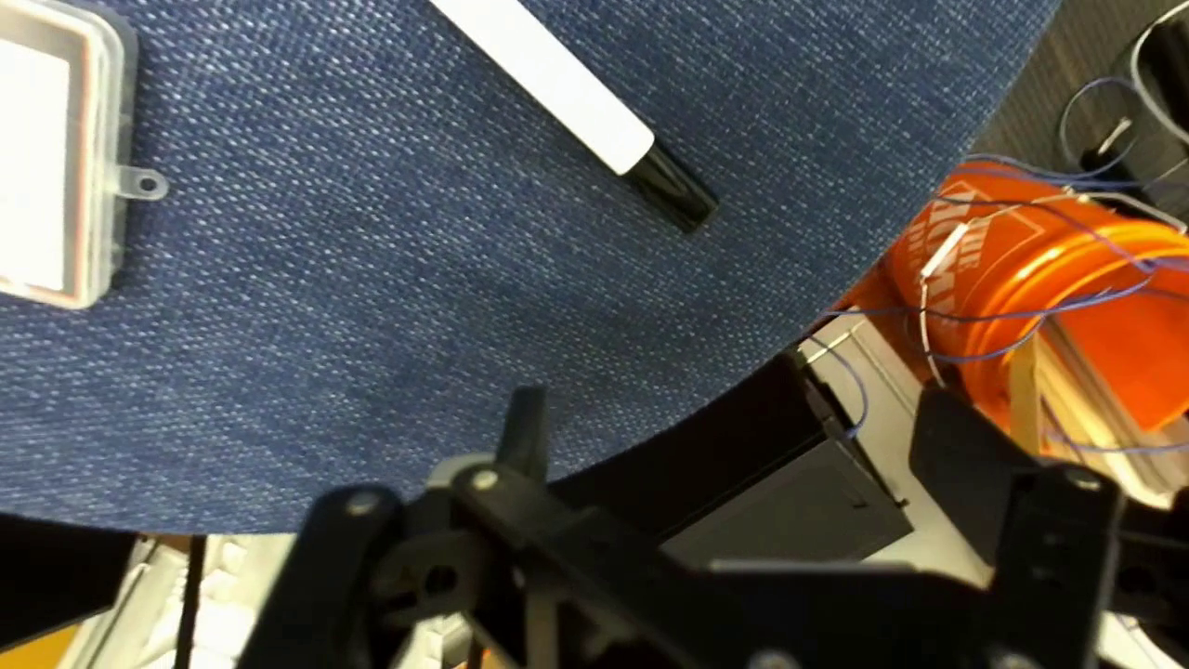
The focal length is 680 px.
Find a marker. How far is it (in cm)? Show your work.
Location: (542, 80)
Edge pixels: (560, 120), (598, 79)
Size in the image = √((598 - 560)² + (120 - 79)²) = 56 px
Actual size ≈ 1.7 cm
Distance = focal length × actual size / size in the image = 680 × 1.7 / 56 = 20.6 cm
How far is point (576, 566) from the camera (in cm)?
8.7
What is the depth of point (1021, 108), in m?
1.192
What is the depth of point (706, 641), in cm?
7.3
